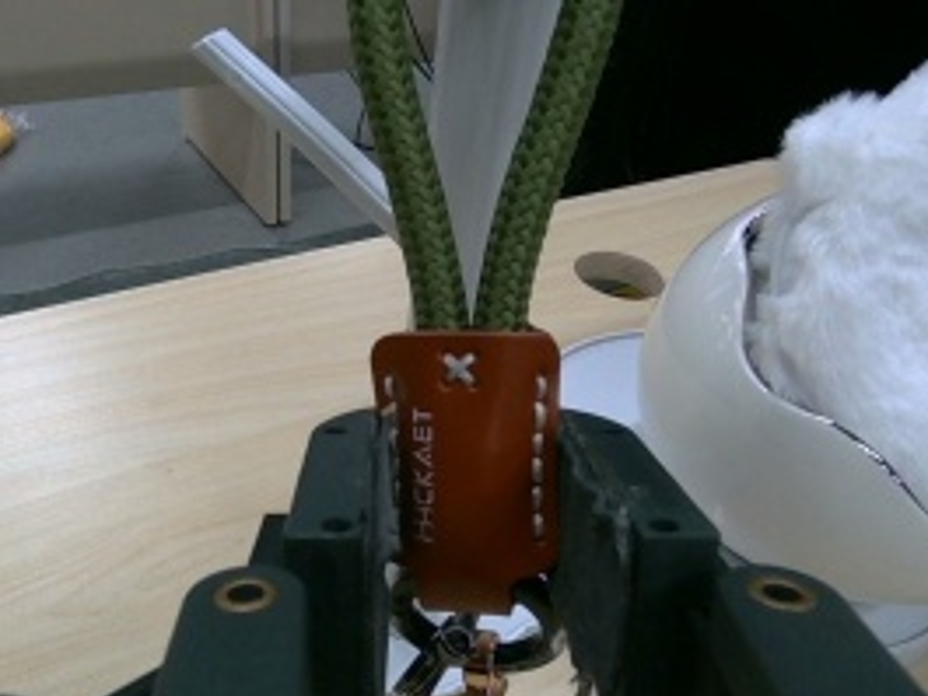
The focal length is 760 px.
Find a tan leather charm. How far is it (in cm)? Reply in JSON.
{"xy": [464, 382], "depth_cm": 9.4}
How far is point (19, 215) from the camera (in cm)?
163.0
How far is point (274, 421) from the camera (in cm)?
30.1
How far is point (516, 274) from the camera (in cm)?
9.7
